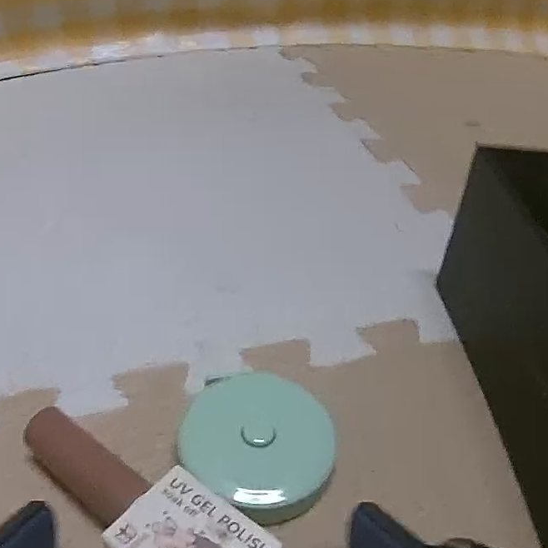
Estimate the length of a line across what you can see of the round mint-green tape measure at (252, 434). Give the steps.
Real size ≈ 5.0 cm
Edges: (197, 395), (323, 486)
Apparent size = √((323 − 197)² + (486 − 395)²) = 155 px
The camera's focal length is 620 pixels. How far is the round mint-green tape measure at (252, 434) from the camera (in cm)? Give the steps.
Depth = focal length × real size / apparent size = 620 × 5.0 / 155 = 20.0 cm
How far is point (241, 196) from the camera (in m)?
0.293
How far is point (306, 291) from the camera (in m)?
0.250
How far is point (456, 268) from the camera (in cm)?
22.8
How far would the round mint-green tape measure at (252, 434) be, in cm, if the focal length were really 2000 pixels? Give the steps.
Depth = focal length × real size / apparent size = 2000 × 5.0 / 155 = 64.5 cm
